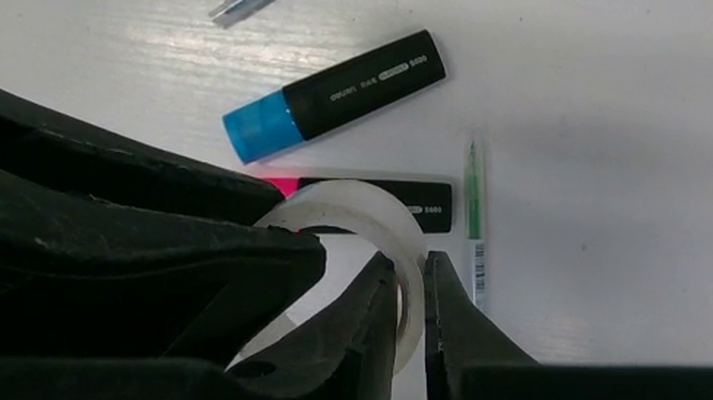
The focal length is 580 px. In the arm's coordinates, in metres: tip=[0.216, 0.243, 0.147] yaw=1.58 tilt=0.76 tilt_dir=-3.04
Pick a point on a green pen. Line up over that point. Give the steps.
Green pen: pixel (474, 190)
Spot straight below the gripper: (411, 266)
Gap right in the picture ~ 0.013 m
Gap up in the picture ~ 0.007 m
Picture right, in the arm's axes = (cos(yaw), sin(yaw)) = (cos(1.58), sin(1.58)) = (-0.009, 1.000)
Picture up, in the arm's axes = (-sin(yaw), cos(yaw)) = (-1.000, -0.009)
Move = gap right * picture right + gap up * picture up = 0.013 * (-0.009, 1.000) + 0.007 * (-1.000, -0.009) = (-0.007, 0.013) m
Target = tip + move = (0.216, 0.243) + (-0.007, 0.013) = (0.209, 0.256) m
Length of the move = sqrt((-0.007)**2 + 0.013**2) = 0.015 m
Lined up before the move (within 0.02 m)? 0.015 < 0.02, so yes
